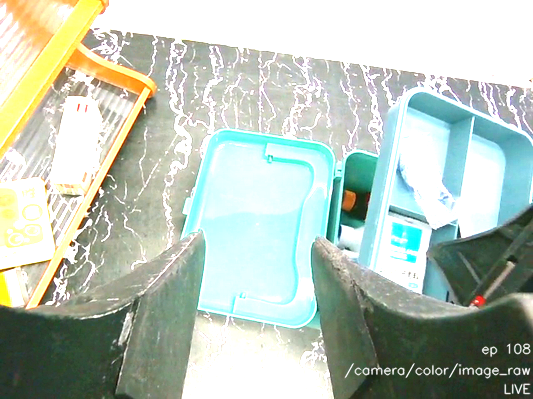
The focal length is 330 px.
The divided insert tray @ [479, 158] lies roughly 0.29 meters from the fingertips.
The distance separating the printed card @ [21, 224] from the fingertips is 0.37 meters.
